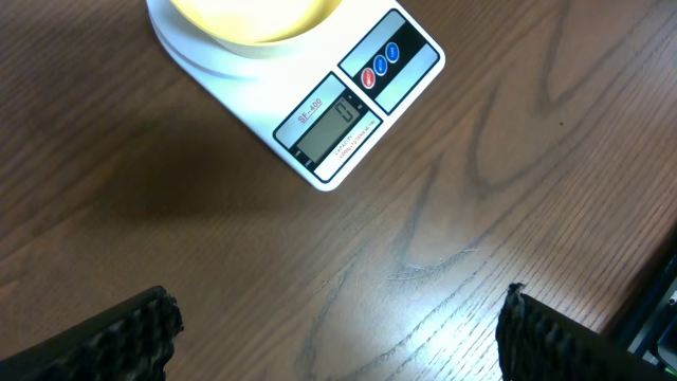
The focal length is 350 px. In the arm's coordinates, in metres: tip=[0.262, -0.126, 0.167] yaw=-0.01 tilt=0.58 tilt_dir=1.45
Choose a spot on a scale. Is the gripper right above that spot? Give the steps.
Scale: pixel (323, 96)
Where the gripper would land: (323, 261)
Gap right in the image ≈ -0.002 m
Gap up in the image ≈ 0.124 m
Image right, in the arm's axes = (cos(yaw), sin(yaw)) = (cos(-0.01), sin(-0.01)) = (1.000, -0.010)
Image up, in the arm's axes = (-sin(yaw), cos(yaw)) = (0.010, 1.000)
Move = gap right * image right + gap up * image up = -0.002 * (1.000, -0.010) + 0.124 * (0.010, 1.000) = (-0.001, 0.124) m
New position = tip + move = (0.262, -0.126) + (-0.001, 0.124) = (0.261, -0.002) m
Length of the move = sqrt((-0.001)^2 + 0.124^2) = 0.124 m
Lined up (within 0.02 m)? 0.124 >= 0.02, so no
